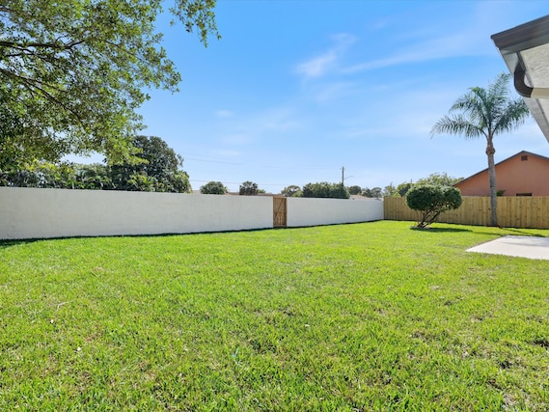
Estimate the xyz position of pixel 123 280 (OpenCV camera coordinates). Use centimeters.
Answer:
(-227, 112, 425)

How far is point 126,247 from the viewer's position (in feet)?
23.8

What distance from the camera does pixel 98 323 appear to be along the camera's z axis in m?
2.78

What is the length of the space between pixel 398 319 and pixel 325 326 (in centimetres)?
79

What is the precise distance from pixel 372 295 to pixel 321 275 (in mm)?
1139

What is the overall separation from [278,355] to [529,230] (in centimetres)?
1612

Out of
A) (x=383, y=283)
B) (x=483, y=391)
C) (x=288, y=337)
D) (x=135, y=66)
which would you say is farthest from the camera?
(x=135, y=66)

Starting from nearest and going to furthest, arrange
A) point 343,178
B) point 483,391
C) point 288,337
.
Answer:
point 483,391 < point 288,337 < point 343,178

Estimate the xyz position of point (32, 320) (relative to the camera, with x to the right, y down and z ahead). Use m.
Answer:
(-2.40, 1.14, 2.82)

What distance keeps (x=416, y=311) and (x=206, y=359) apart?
2273mm

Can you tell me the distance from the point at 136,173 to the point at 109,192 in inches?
459

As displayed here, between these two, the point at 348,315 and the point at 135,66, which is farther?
the point at 135,66

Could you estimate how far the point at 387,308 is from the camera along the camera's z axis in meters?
3.17

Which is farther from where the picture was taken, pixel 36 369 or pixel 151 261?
pixel 151 261

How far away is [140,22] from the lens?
6034mm

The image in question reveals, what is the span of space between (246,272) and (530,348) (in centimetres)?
361

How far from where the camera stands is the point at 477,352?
2.25 metres

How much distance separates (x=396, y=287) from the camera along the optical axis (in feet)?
12.9

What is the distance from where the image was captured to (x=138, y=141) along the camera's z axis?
23154 millimetres

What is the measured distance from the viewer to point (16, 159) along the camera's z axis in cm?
814

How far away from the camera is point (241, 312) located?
308 cm

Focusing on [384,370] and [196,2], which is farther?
[196,2]

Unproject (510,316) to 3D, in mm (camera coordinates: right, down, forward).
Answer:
(2503, 1175, 2904)
